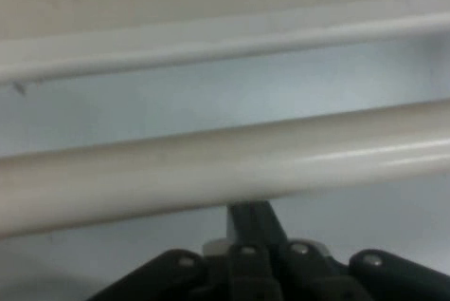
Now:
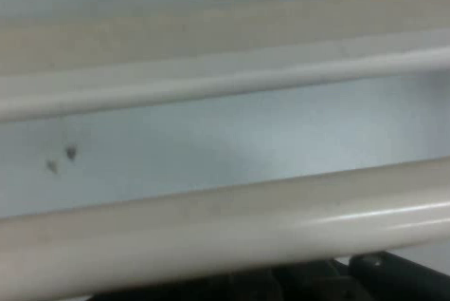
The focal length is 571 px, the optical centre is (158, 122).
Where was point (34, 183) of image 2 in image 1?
[2, 104]
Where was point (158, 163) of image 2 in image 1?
[128, 86]
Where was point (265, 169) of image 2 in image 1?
[236, 92]
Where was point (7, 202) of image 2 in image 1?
out of view
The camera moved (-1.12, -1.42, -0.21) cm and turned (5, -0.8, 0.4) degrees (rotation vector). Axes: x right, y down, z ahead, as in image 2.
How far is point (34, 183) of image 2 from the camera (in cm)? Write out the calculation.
In image 1: (2, 104)
Lens distortion: small
Without the rotation = (2, 104) rotated by (-5, 0.8, -0.4) degrees = (10, 155)
Disparity in y = 155 - 183 = -28 px
Pixels from centre = 155 - 122 = 33 px
Depth = (focal length * move down - pixels from centre * move ahead) / disparity = (571 * (-1.42) - 33 * (-0.21)) / (-28) = (-810.82 - (-6.93)) / (-28) = -803.89 / (-28) = 28.7 cm
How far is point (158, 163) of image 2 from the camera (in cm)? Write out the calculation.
In image 1: (128, 86)
Lens distortion: small
Without the rotation = (128, 86) rotated by (-5, 0.8, -0.4) degrees = (136, 136)
Disparity in y = 136 - 163 = -27 px
Pixels from centre = 136 - 122 = 14 px
Depth = (focal length * move down - pixels from centre * move ahead) / disparity = (571 * (-1.42) - 14 * (-0.21)) / (-27) = (-810.82 - (-2.94)) / (-27) = -807.88 / (-27) = 29.9 cm
